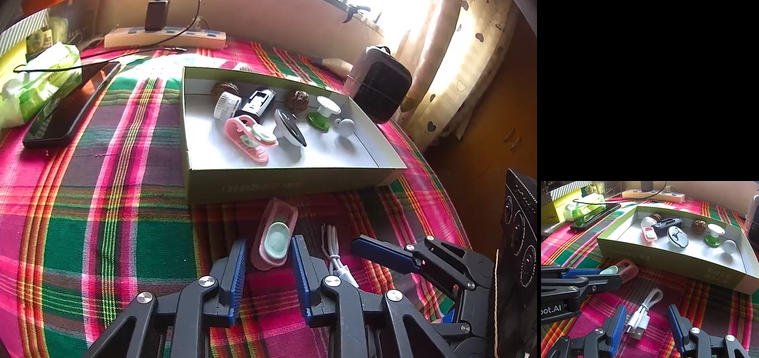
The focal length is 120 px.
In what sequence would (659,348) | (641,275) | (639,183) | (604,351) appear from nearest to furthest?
1. (604,351)
2. (659,348)
3. (641,275)
4. (639,183)

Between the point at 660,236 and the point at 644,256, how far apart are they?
80mm

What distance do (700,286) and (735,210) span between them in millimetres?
522

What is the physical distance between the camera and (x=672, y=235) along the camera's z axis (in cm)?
18.4

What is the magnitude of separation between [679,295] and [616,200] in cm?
46.2

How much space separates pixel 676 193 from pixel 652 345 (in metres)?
0.492

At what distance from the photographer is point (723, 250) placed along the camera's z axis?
0.196m

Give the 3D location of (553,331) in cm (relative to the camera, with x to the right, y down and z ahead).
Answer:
(-12.0, 7.5, 9.9)

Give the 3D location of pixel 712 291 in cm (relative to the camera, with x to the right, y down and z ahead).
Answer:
(8.0, 2.7, 13.9)

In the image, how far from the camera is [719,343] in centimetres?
6.2

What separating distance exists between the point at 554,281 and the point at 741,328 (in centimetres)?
19.4

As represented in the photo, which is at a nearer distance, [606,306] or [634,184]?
[606,306]

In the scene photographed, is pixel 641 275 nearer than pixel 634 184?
Yes

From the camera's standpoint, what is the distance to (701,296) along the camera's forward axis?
13.6 cm

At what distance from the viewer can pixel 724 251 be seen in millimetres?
189

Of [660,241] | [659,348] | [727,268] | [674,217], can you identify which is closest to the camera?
[659,348]

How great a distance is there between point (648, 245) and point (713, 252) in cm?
11.3

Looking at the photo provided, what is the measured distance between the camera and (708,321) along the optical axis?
11.4cm

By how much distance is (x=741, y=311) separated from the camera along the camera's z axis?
0.383 feet

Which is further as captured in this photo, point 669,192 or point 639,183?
point 639,183

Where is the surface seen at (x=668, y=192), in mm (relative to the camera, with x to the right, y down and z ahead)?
(75, -301, 400)

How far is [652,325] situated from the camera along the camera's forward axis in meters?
0.114

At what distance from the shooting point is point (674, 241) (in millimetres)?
178
